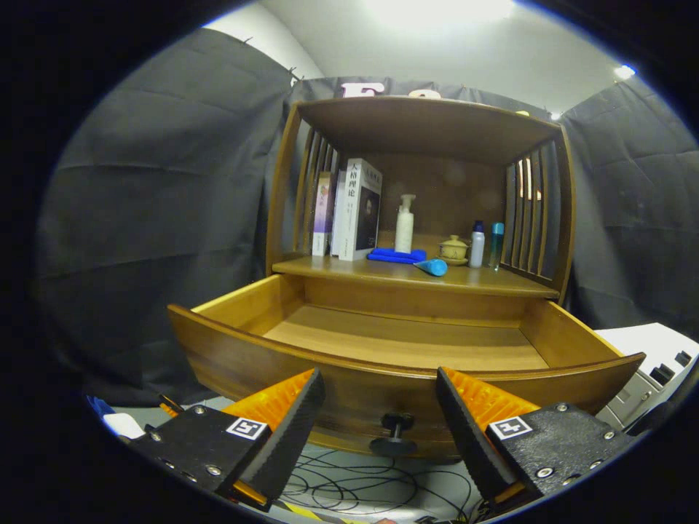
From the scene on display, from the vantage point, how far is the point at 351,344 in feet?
1.17

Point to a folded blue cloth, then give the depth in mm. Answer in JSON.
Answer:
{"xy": [397, 255], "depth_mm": 562}

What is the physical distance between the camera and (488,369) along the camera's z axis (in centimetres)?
26.7

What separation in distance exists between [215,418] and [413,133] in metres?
0.64

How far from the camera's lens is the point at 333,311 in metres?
0.49

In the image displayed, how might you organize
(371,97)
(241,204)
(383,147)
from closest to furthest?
(371,97), (383,147), (241,204)

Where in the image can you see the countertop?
(488, 282)

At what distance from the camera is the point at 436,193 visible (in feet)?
2.14

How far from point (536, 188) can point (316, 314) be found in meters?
0.59

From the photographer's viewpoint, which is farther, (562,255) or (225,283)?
(225,283)

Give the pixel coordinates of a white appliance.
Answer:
(650, 356)

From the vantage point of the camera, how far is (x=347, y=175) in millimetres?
513

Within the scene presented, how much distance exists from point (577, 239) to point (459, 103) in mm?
1060

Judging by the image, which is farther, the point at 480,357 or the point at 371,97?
the point at 371,97

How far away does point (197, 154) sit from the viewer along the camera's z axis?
0.75 metres

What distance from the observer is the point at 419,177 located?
2.157 feet

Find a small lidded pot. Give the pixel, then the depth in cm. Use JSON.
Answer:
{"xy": [453, 249], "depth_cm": 54.2}

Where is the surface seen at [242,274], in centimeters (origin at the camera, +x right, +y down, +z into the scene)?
(-46.9, 5.5, 96.6)

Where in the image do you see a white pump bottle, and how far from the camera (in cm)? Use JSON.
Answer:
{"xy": [404, 223], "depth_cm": 58.9}

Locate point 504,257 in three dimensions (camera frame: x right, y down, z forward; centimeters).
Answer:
(43.4, -2.0, 57.3)

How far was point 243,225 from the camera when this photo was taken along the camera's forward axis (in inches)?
37.95

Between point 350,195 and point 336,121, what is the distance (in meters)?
0.21
